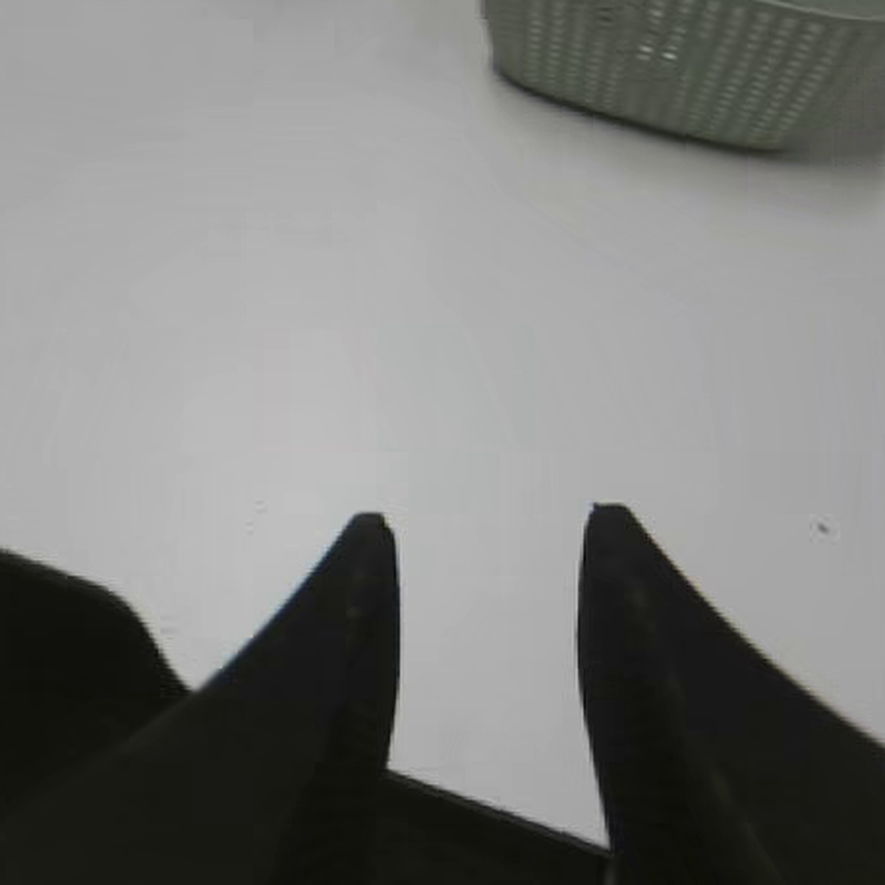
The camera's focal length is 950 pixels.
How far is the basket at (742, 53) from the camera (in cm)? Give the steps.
True size ≈ 17.5 cm
Edge pixels: (493, 53), (882, 53)
Size in pixels = 882 − 493 = 389 px
Distance = focal length × true size ÷ size in pixels = 950 × 17.5 ÷ 389 = 42.7 cm
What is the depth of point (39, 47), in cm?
46.4
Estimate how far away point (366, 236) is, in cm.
41.7
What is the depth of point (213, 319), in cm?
38.8
